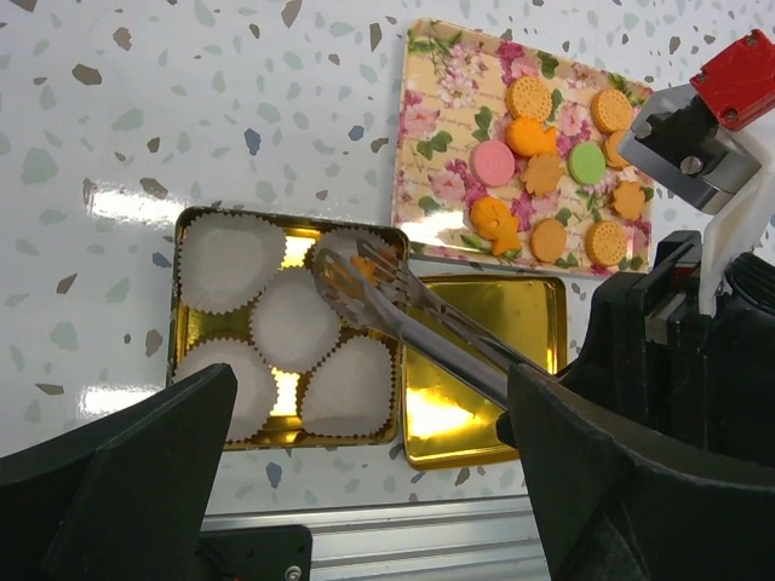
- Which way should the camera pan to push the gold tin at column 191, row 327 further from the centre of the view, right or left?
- right
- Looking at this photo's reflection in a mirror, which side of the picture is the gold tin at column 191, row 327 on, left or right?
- right
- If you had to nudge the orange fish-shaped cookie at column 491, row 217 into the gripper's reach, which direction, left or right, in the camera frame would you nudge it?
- left
